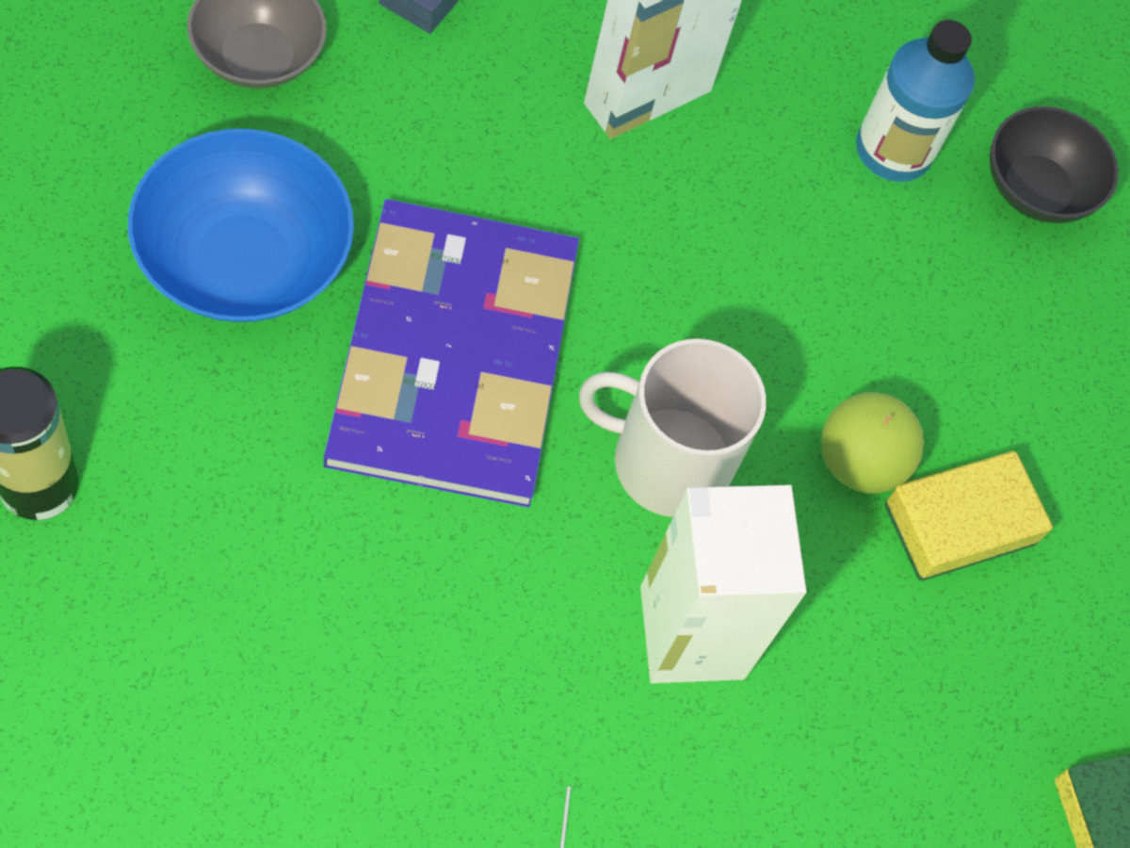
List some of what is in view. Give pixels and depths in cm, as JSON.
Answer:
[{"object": "box", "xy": [721, 582], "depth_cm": 110.7}, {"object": "bottle", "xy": [917, 104], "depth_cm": 137.3}]

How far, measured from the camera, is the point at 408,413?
1305 mm

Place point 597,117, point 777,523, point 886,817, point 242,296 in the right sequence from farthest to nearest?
point 597,117, point 242,296, point 886,817, point 777,523

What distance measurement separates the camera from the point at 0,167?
4.484 ft

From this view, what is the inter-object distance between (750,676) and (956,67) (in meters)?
0.471

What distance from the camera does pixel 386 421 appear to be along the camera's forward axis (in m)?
1.300

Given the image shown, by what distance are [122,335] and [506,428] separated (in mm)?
282

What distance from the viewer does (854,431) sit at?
4.243 ft

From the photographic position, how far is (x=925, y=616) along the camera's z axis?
1307 millimetres

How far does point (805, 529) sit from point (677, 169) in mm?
309

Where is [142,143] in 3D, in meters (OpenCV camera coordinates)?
(-0.317, -0.211, 1.390)

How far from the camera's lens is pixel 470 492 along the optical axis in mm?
1301

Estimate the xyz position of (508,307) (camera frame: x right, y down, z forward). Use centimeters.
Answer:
(-4.2, -8.5, 135.1)

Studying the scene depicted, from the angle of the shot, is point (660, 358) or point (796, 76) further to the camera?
point (796, 76)

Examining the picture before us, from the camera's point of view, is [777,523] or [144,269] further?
[144,269]

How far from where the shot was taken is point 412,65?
4.762 feet

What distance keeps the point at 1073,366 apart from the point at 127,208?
721 millimetres

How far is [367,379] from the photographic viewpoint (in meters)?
1.312
